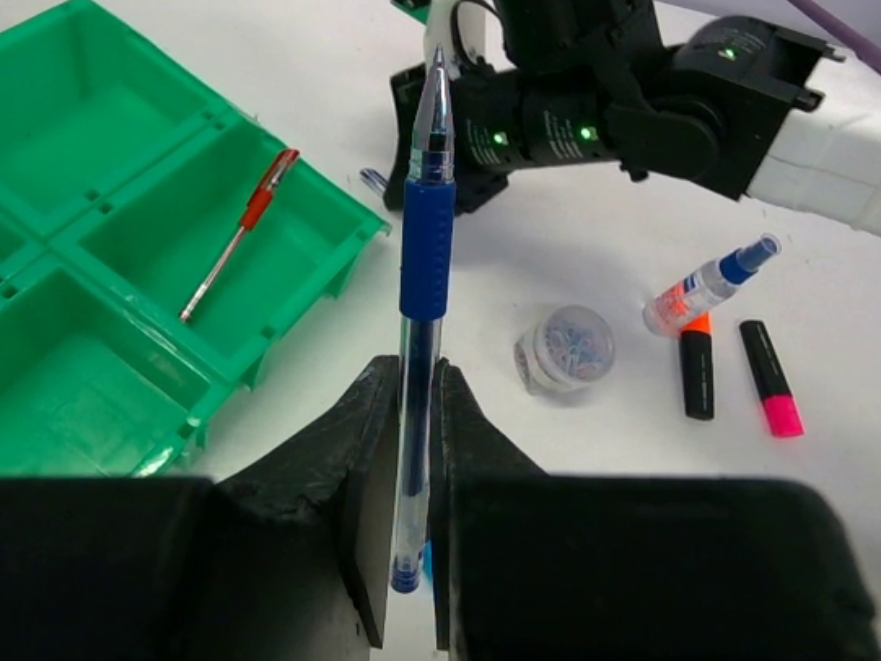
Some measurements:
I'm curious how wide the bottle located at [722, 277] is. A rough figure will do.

Around 30 mm, I'd say.

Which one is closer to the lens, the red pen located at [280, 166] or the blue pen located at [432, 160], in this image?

I'd say the blue pen.

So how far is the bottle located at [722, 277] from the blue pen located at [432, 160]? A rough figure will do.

It comes to 401 mm.

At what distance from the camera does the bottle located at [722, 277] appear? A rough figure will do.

Somewhere near 465 mm.

